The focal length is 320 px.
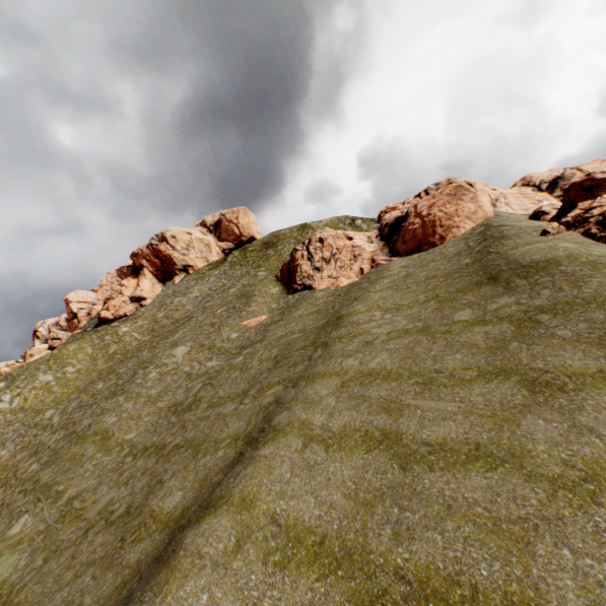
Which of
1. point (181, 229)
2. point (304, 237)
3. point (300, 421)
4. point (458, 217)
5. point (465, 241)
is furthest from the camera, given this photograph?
point (181, 229)

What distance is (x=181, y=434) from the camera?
16.5 metres

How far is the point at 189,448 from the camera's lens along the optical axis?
14.6 m

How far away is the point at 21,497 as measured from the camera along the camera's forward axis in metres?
17.3

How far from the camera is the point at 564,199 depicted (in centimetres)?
2377

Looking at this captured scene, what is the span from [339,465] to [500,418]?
453cm

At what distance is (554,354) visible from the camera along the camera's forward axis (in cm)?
993

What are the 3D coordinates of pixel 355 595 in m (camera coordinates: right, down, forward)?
(0.98, 5.41, 6.08)

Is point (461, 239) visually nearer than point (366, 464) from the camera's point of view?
No

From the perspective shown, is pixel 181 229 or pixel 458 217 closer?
pixel 458 217

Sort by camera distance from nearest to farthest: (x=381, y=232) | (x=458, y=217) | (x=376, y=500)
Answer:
(x=376, y=500), (x=458, y=217), (x=381, y=232)

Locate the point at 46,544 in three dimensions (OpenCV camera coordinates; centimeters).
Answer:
(-1002, 943, 1309)

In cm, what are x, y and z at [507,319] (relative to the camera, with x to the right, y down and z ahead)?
(787, 63, 1234)

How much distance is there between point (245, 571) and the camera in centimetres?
700

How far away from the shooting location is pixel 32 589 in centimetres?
1092

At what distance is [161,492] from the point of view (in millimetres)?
12274

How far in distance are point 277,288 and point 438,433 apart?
30.5m

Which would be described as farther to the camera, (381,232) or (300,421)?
(381,232)

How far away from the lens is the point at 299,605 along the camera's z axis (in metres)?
6.25

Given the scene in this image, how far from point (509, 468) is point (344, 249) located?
1163 inches

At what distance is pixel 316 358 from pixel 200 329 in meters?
19.3

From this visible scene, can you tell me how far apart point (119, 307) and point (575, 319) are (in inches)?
2571

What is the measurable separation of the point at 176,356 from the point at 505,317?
2451 cm
